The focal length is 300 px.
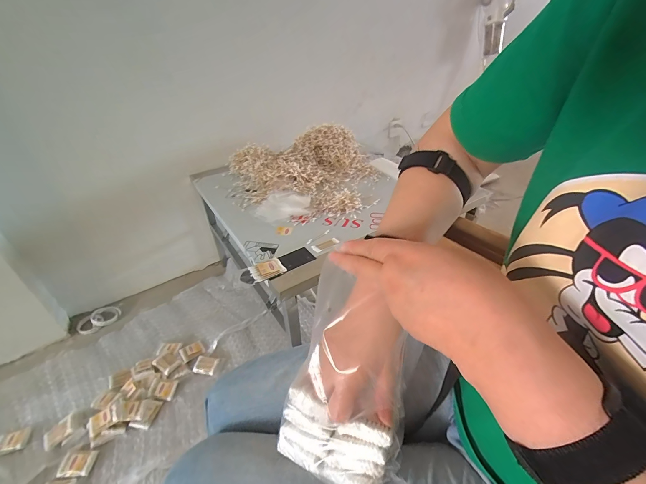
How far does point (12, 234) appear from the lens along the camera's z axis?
89.1cm

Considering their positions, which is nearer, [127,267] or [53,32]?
[53,32]

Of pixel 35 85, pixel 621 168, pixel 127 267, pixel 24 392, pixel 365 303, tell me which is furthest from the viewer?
pixel 127 267

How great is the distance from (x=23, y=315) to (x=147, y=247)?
1.382ft

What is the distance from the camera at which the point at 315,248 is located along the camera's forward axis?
750 mm

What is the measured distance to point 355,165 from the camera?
1.142 meters

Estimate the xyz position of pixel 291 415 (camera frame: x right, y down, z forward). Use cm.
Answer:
(-3.4, 18.9, 32.3)

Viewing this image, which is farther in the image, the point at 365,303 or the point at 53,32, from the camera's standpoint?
the point at 53,32

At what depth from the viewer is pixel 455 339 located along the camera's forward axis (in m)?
0.189

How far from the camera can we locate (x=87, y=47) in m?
0.573

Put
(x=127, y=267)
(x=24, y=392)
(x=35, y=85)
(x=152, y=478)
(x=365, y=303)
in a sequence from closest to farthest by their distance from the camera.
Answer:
(x=365, y=303) → (x=35, y=85) → (x=152, y=478) → (x=24, y=392) → (x=127, y=267)

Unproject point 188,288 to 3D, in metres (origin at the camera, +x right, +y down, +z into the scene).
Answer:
(-0.574, 0.199, 1.267)

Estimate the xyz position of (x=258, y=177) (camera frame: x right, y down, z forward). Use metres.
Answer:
(-0.224, -0.223, 1.028)

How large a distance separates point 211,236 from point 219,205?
503 millimetres

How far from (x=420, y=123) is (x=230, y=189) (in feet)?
3.968

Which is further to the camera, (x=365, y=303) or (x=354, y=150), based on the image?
(x=354, y=150)

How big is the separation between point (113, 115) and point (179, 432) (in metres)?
0.898

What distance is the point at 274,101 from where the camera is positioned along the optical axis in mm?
1161

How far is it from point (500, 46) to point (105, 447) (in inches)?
91.51

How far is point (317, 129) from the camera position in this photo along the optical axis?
1127 mm

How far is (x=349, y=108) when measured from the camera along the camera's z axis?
1391 millimetres

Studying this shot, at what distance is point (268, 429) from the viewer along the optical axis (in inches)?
15.18

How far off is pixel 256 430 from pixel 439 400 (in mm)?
234
